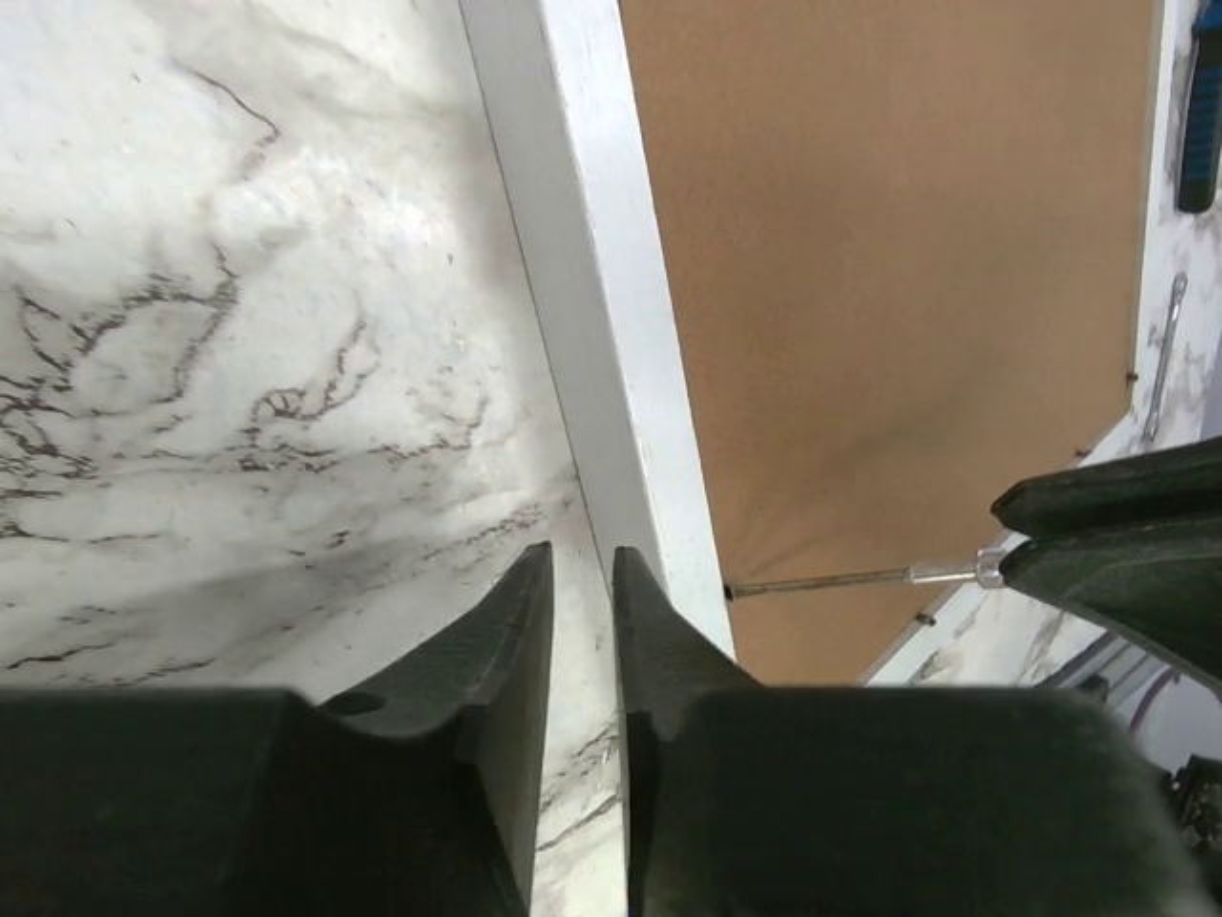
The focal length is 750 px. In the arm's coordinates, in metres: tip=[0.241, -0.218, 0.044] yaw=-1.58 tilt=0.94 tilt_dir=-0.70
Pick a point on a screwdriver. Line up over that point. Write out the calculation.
Screwdriver: at (982, 572)
Going straight down, the gripper lands at: (494, 527)
Offset right in the image ~ 0.082 m
Offset up in the image ~ -0.010 m
Image right, in the arm's axes = (cos(yaw), sin(yaw)) = (cos(-1.58), sin(-1.58)) = (-0.009, -1.000)
Image up, in the arm's axes = (-sin(yaw), cos(yaw)) = (1.000, -0.009)
Move = offset right * image right + offset up * image up = 0.082 * (-0.009, -1.000) + (-0.010) * (1.000, -0.009) = (-0.011, -0.082) m
New position = tip + move = (0.241, -0.218) + (-0.011, -0.082) = (0.230, -0.300) m
Distance to move = sqrt((-0.011)**2 + (-0.082)**2) = 0.083 m
Lined up already (within 0.02 m)? 0.083 >= 0.02, so no
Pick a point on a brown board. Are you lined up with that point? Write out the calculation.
Brown board: at (902, 182)
Going straight down, the gripper lands at: (494, 527)
Offset right in the image ~ 0.127 m
Offset up in the image ~ 0.086 m
Image right, in the arm's axes = (cos(yaw), sin(yaw)) = (cos(-1.58), sin(-1.58)) = (-0.009, -1.000)
Image up, in the arm's axes = (-sin(yaw), cos(yaw)) = (1.000, -0.009)
Move = offset right * image right + offset up * image up = 0.127 * (-0.009, -1.000) + 0.086 * (1.000, -0.009) = (0.085, -0.128) m
New position = tip + move = (0.241, -0.218) + (0.085, -0.128) = (0.326, -0.346) m
Distance to move = sqrt(0.085**2 + (-0.128)**2) = 0.154 m
Lined up (within 0.02 m)? 0.154 >= 0.02, so no
